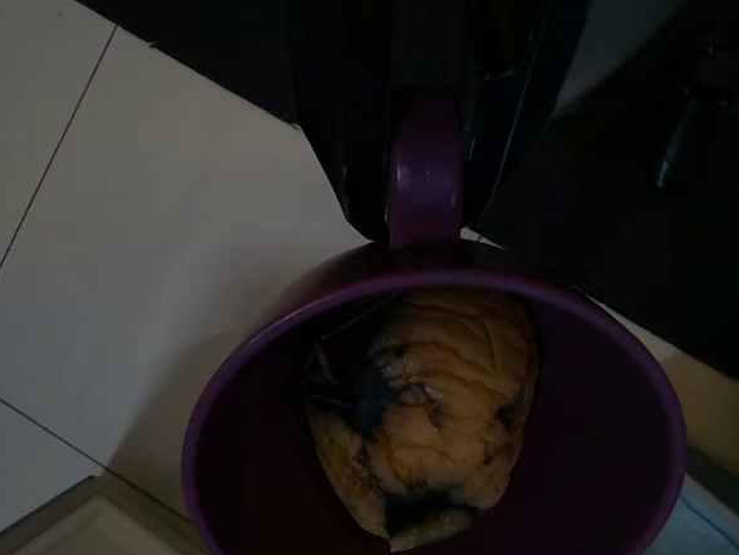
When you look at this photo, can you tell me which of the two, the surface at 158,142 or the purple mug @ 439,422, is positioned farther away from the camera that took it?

the surface at 158,142

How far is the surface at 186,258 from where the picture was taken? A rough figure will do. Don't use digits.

sixty-five centimetres

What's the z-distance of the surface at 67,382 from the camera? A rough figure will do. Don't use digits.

sixty-seven centimetres

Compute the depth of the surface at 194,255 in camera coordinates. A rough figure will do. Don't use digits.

sixty-four centimetres

